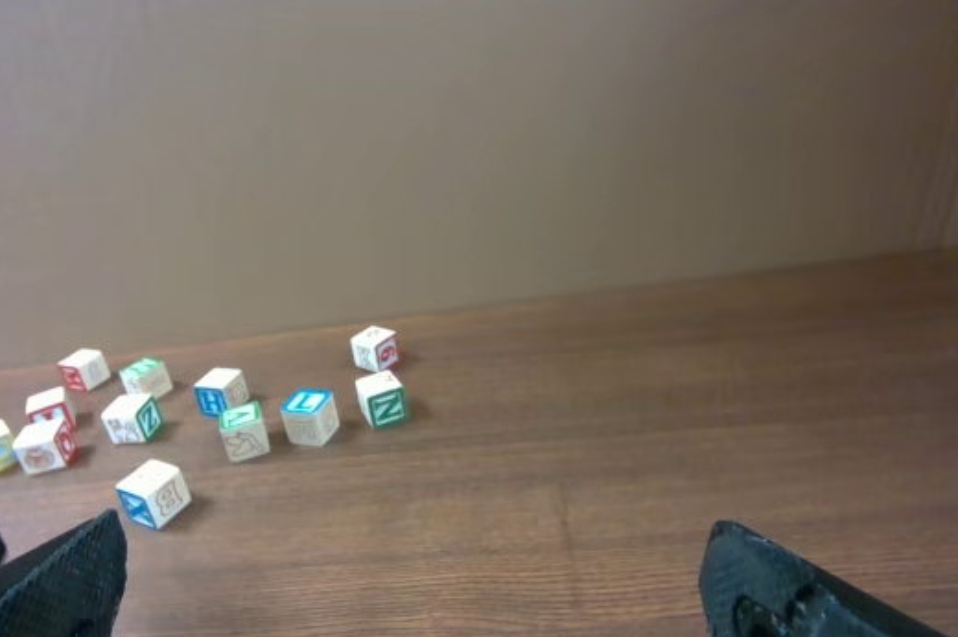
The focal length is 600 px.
Which side edge of the image, left or right, would the blue-marked cube located at column 221, row 389 reach if pushed sideways along the longest route out?
Answer:
right
To tow the blue-marked cube located at column 221, row 389 further from the centre of the photo, which side of it should the rope be tied to, left or right?
Answer:
left
